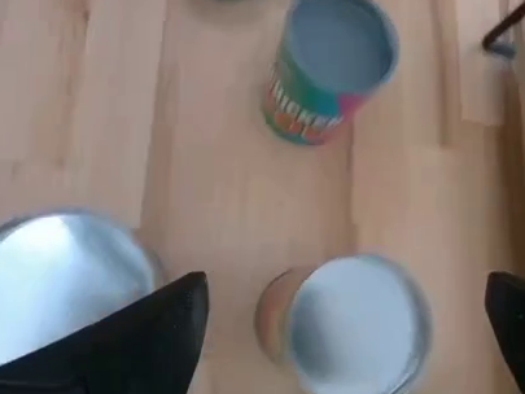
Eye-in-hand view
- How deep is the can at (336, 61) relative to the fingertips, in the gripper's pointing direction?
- 14.4 cm ahead.
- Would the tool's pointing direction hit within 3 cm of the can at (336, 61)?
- No.
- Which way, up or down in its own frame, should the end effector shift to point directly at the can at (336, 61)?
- The gripper should go up.
